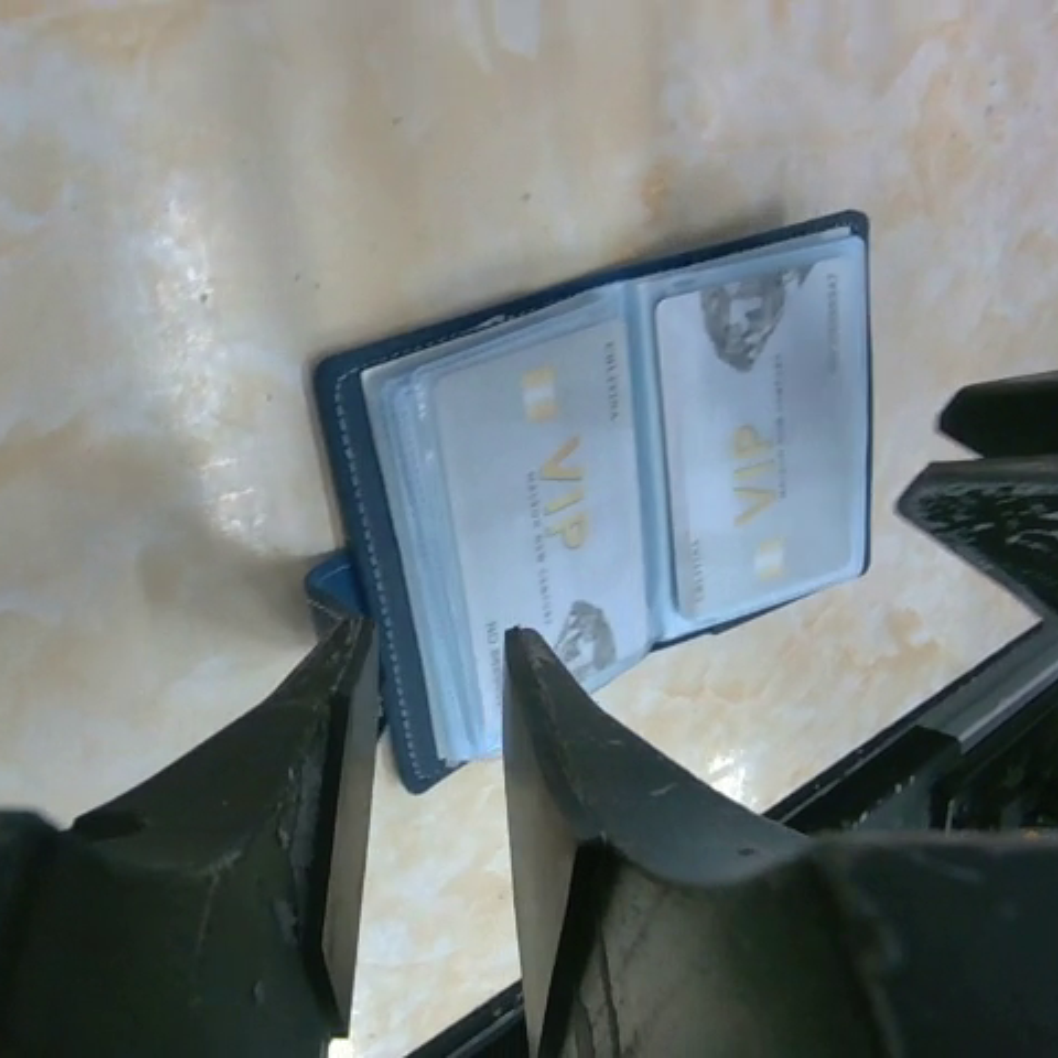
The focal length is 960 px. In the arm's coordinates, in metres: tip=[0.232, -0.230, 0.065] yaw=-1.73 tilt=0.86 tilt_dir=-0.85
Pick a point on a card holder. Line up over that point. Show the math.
Card holder: pixel (600, 439)
Where the gripper would land: (275, 573)
Offset right in the image ≈ 0.080 m
Offset up in the image ≈ 0.022 m
Image right, in the arm's axes = (cos(yaw), sin(yaw)) = (cos(-1.73), sin(-1.73)) = (-0.159, -0.987)
Image up, in the arm's axes = (-sin(yaw), cos(yaw)) = (0.987, -0.159)
Move = offset right * image right + offset up * image up = 0.080 * (-0.159, -0.987) + 0.022 * (0.987, -0.159) = (0.009, -0.082) m
Target = tip + move = (0.232, -0.230) + (0.009, -0.082) = (0.241, -0.312) m
Distance to move = sqrt(0.009^2 + (-0.082)^2) = 0.082 m
Lined up to begin with (within 0.02 m)? 0.082 >= 0.02, so no
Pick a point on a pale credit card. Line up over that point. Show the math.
Pale credit card: pixel (536, 424)
Where the gripper would land: (275, 573)
Offset right in the image ≈ 0.060 m
Offset up in the image ≈ 0.027 m
Image right, in the arm's axes = (cos(yaw), sin(yaw)) = (cos(-1.73), sin(-1.73)) = (-0.159, -0.987)
Image up, in the arm's axes = (-sin(yaw), cos(yaw)) = (0.987, -0.159)
Move = offset right * image right + offset up * image up = 0.060 * (-0.159, -0.987) + 0.027 * (0.987, -0.159) = (0.017, -0.064) m
Target = tip + move = (0.232, -0.230) + (0.017, -0.064) = (0.249, -0.294) m
Distance to move = sqrt(0.017^2 + (-0.064)^2) = 0.066 m
Lined up to begin with (within 0.02 m)? 0.066 >= 0.02, so no
